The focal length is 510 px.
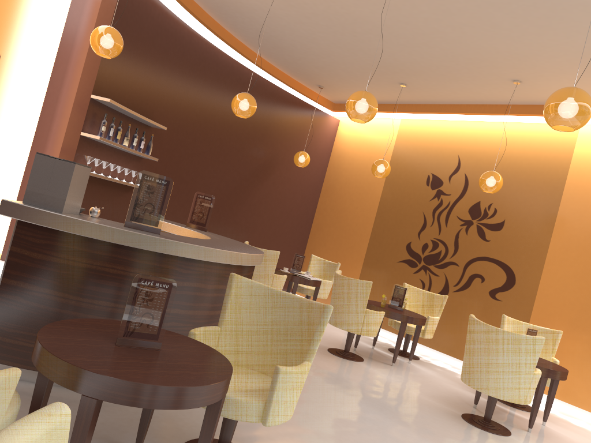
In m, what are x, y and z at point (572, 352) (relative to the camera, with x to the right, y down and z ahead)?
(3.68, 1.74, 6.78)

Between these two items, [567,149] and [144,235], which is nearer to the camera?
[144,235]

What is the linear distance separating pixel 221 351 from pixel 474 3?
416 cm

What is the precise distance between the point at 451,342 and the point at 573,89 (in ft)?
17.8

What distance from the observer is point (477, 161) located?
326 inches

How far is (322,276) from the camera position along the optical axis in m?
9.28

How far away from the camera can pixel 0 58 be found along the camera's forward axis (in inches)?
212

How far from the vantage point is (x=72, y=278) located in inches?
129

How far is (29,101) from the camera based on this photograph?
6.03 m

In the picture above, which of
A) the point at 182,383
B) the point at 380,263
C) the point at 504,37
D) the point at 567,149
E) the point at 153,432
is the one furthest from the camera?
the point at 380,263

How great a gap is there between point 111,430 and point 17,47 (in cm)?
454

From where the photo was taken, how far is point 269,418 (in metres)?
2.67

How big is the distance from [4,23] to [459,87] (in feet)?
19.1

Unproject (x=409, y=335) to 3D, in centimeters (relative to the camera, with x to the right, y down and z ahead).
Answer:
(169, 170, 759)

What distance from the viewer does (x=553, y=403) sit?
693 centimetres

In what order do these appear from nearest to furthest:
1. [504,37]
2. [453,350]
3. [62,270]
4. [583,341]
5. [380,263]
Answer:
1. [62,270]
2. [504,37]
3. [583,341]
4. [453,350]
5. [380,263]

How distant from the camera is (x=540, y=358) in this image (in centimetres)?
587

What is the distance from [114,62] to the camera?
6.13 meters

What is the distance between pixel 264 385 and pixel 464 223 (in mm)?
6065

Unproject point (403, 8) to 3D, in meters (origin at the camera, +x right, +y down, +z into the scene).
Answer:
(1.17, -2.31, 5.54)

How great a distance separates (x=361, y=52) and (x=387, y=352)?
14.1 feet

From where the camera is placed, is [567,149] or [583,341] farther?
[567,149]

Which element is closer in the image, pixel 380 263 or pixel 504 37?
pixel 504 37
